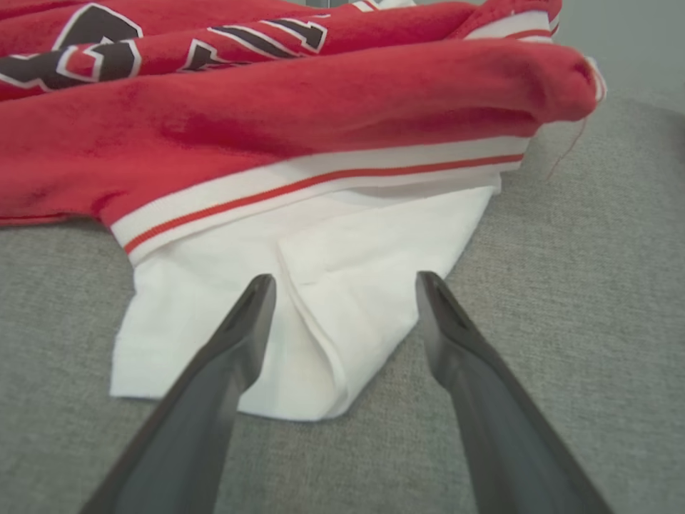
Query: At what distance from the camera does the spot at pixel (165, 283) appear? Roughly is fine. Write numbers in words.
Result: five inches
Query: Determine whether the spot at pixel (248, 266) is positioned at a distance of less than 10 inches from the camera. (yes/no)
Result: yes
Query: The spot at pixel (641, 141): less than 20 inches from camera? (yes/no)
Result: yes
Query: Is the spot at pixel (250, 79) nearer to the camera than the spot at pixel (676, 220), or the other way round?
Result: the spot at pixel (250, 79)
